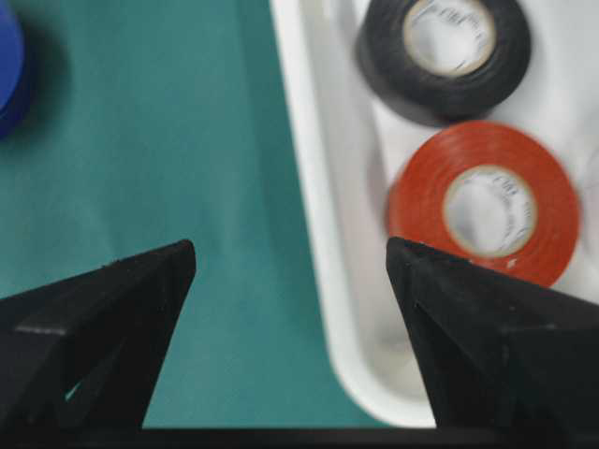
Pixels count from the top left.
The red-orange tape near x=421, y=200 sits 0.239 m from the camera.
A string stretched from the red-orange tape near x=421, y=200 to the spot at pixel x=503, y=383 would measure 0.157 m.
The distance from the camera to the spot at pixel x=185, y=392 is 0.239 m.
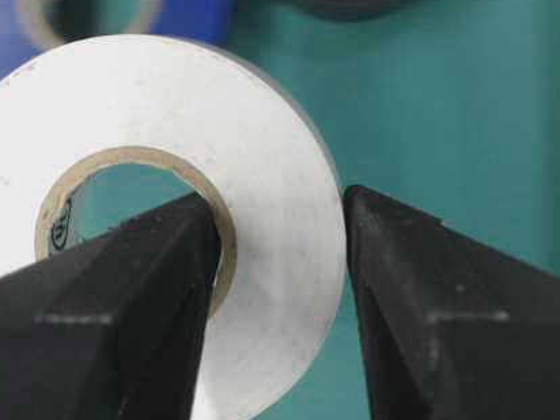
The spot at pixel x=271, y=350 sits 0.149 m from the camera.
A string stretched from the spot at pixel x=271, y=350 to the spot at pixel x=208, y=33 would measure 0.111 m.
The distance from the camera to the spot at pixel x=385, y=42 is 0.251 m.
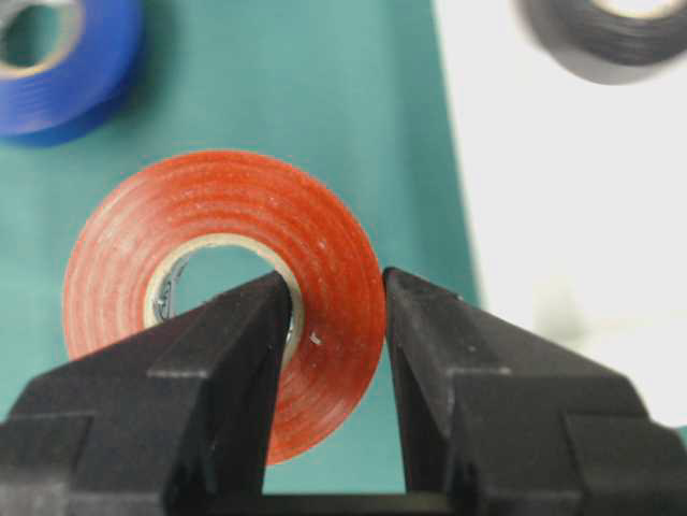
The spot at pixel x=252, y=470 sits 0.125 m from the camera.
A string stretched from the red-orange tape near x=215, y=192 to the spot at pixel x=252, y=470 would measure 0.058 m.
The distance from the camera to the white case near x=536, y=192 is 0.248 m.
